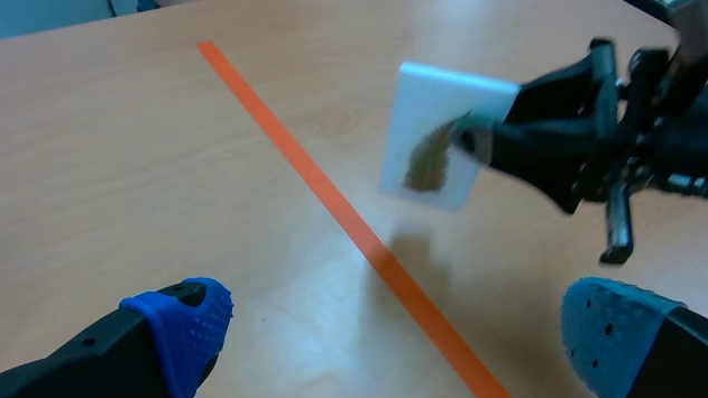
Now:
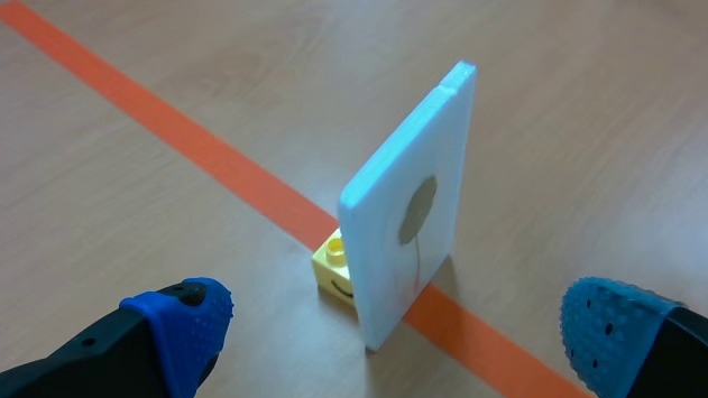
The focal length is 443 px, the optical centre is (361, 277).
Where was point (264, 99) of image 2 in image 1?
[344, 144]
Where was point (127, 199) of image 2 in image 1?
[258, 179]
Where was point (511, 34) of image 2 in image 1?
hidden
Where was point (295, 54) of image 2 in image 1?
[369, 122]
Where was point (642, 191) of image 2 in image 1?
[531, 250]
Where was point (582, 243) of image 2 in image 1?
[487, 266]
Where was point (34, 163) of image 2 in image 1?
[212, 146]
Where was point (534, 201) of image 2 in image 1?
[471, 239]
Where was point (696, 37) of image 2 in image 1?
hidden
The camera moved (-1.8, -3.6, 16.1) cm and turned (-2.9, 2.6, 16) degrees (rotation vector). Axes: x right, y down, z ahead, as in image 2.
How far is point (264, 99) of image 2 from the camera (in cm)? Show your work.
Match in image 1: (344, 144)
Lens distortion: small
With the camera's turn undone = (344, 144) rotated by (2.9, -2.6, -16) degrees = (284, 132)
Disparity in y = 132 − 99 = 33 px
Pixels from centre = 132 − 277 = -145 px
Depth = (focal length × move down − pixels from centre × move ahead) ÷ disparity = (443 × (-3.6) − (-145) × 16.1) ÷ 33 = (-1594.8 − (-2334.5)) ÷ 33 = 739.7 ÷ 33 = 22.4 cm
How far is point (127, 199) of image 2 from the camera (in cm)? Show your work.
Match in image 1: (258, 179)
Lens distortion: small
With the camera's turn undone = (258, 179) rotated by (2.9, -2.6, -16) degrees = (209, 190)
Disparity in x = 209 − 127 = 82 px
Pixels from centre = 209 − 361 = -152 px
Depth = (focal length × move right − pixels from centre × move ahead) ÷ disparity = (443 × (-1.8) − (-152) × 16.1) ÷ 82 = (-797.4 − (-2447.2)) ÷ 82 = 1649.8 ÷ 82 = 20.1 cm
